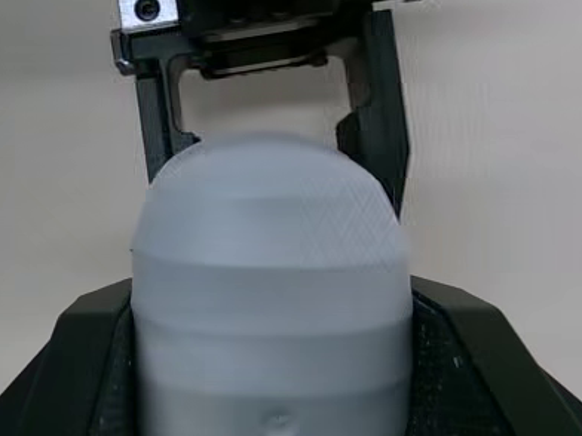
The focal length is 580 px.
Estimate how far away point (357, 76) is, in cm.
16.6
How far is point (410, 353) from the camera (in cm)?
8.4
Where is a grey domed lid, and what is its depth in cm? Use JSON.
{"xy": [270, 340], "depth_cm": 7.5}
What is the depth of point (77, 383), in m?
0.067
